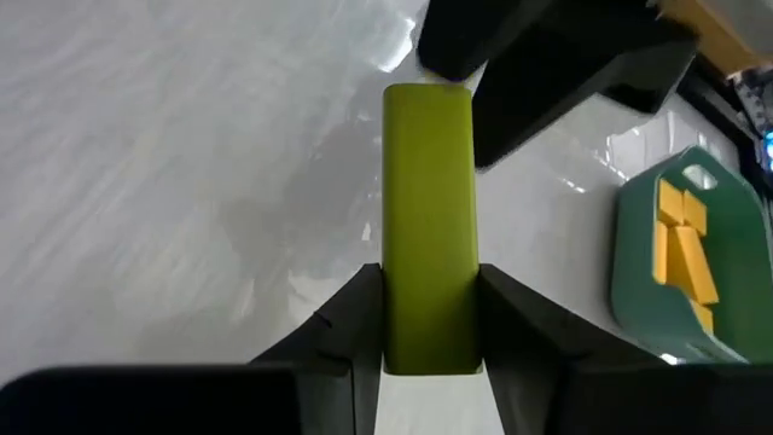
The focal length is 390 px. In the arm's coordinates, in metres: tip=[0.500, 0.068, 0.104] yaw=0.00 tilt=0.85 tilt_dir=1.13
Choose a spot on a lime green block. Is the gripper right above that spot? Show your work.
Lime green block: at (429, 224)
Spot straight below the gripper: (425, 285)
Error right in the image ≈ -0.007 m
Error up in the image ≈ 0.012 m
Image right, in the arm's axes = (cos(yaw), sin(yaw)) = (cos(0.00), sin(0.00)) = (1.000, 0.000)
Image up, in the arm's axes = (-sin(yaw), cos(yaw)) = (0.000, 1.000)
Move = error right × image right + error up × image up = -0.007 × (1.000, 0.000) + 0.012 × (0.000, 1.000) = (-0.007, 0.012) m
Target = tip + move = (0.500, 0.068) + (-0.007, 0.012) = (0.493, 0.080) m
Distance to move = √((-0.007)² + 0.012²) = 0.014 m
Lined up (within 0.02 m)? 0.014 < 0.02, so yes
